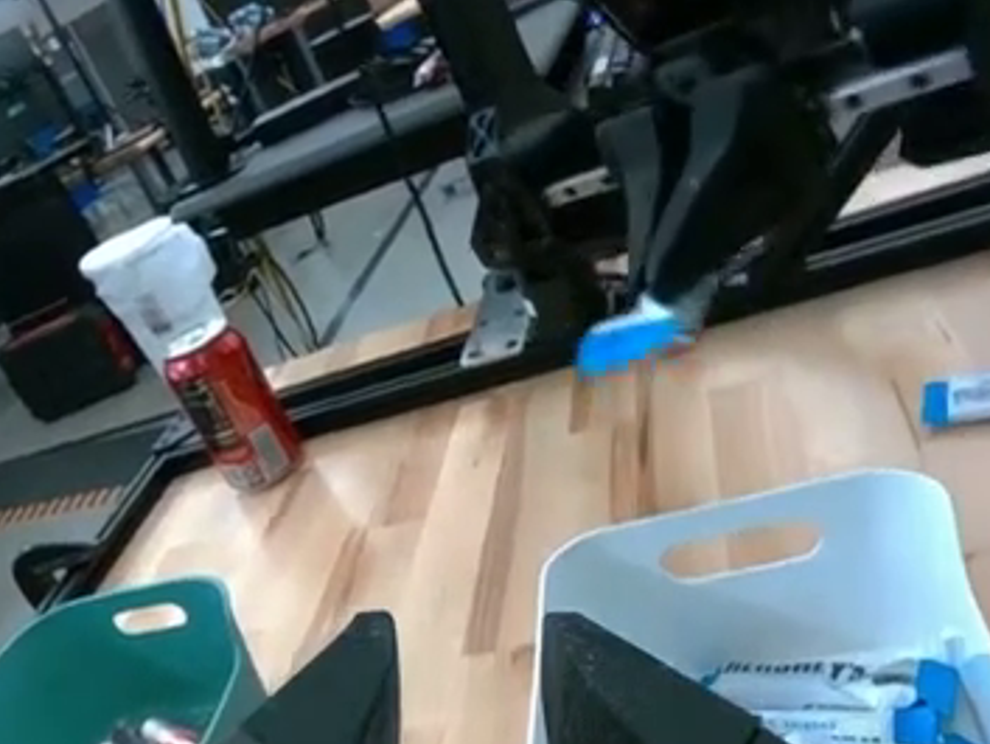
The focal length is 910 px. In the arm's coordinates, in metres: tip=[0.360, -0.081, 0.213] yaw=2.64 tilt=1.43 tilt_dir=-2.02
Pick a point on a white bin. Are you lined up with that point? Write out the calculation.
White bin: pixel (607, 582)
Where the gripper would land if lowered straight down: below the image
Error right in the image ≈ 0.021 m
Error up in the image ≈ 0.207 m
Image right, in the arm's axes = (cos(yaw), sin(yaw)) = (cos(2.64), sin(2.64)) = (-0.877, 0.481)
Image up, in the arm's axes = (-sin(yaw), cos(yaw)) = (-0.481, -0.877)
Move = error right × image right + error up × image up = 0.021 × (-0.877, 0.481) + 0.207 × (-0.481, -0.877) = (-0.118, -0.171) m
Target = tip + move = (0.360, -0.081) + (-0.118, -0.171) = (0.242, -0.252) m
Length of the move = √((-0.118)² + (-0.171)²) = 0.208 m
Lined up (within 0.02 m)? 0.208 ≥ 0.02, so no
